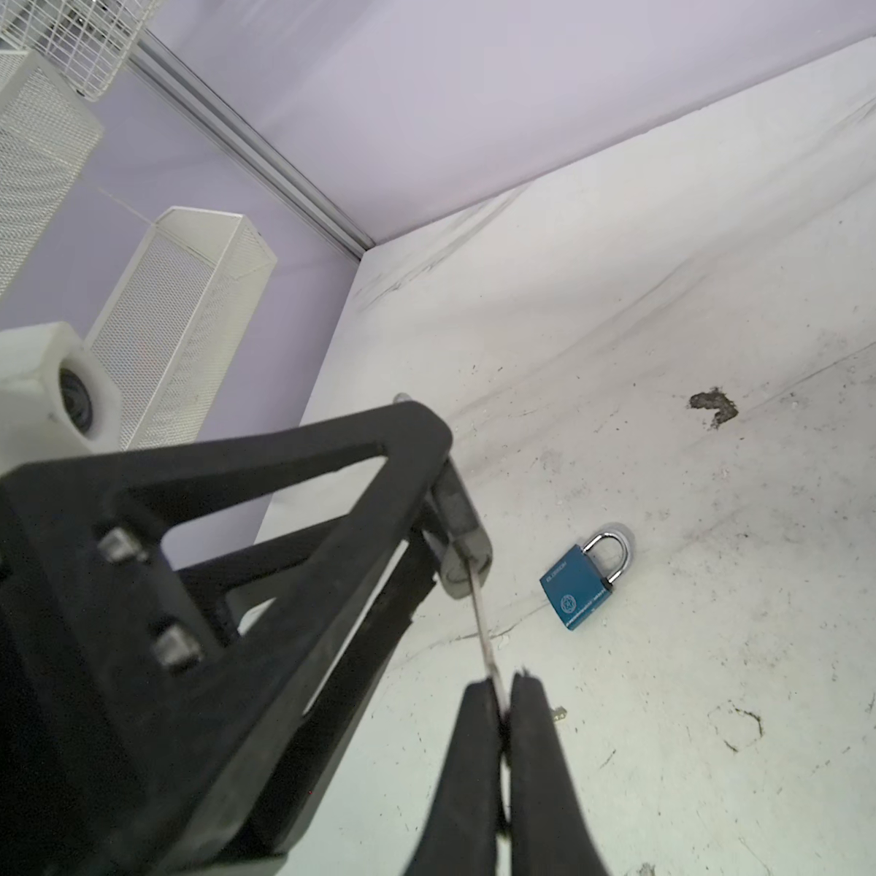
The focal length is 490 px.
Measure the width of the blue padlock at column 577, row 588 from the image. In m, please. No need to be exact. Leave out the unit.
0.04
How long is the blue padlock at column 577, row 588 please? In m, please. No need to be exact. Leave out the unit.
0.06
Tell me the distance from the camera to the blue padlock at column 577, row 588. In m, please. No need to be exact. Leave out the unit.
0.31
